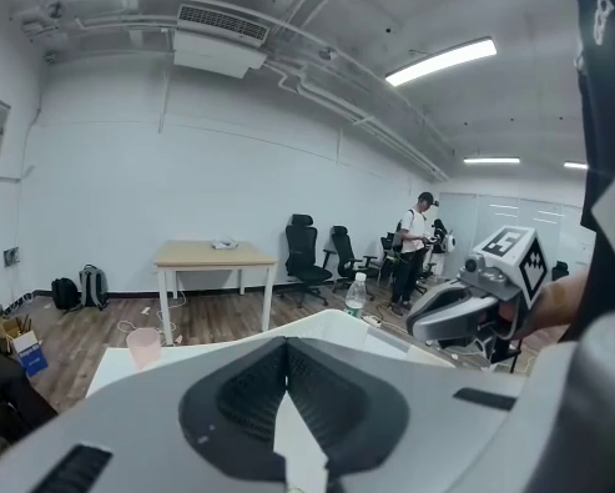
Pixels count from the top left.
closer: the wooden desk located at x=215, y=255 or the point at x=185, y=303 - the wooden desk located at x=215, y=255
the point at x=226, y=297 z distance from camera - 2.32 m
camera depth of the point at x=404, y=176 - 4.27 m
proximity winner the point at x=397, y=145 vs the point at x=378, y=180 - the point at x=397, y=145
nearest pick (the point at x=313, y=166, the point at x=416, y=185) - the point at x=313, y=166
